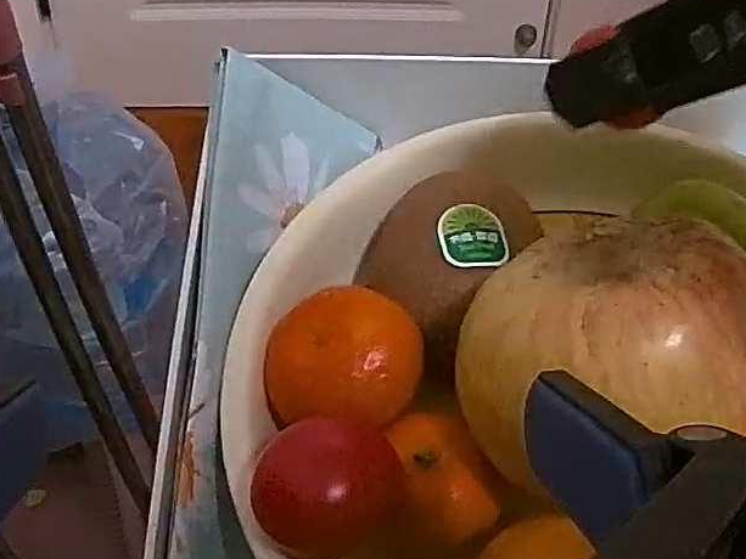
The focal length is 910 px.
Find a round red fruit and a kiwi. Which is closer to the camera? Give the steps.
Round red fruit: at (329, 485), depth ≈ 17.9 cm
Kiwi: at (456, 226), depth ≈ 23.9 cm
Depths: 17.9 < 23.9
Answer: round red fruit
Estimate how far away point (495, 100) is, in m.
0.30
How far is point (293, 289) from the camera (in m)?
0.24
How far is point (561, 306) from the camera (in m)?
0.18
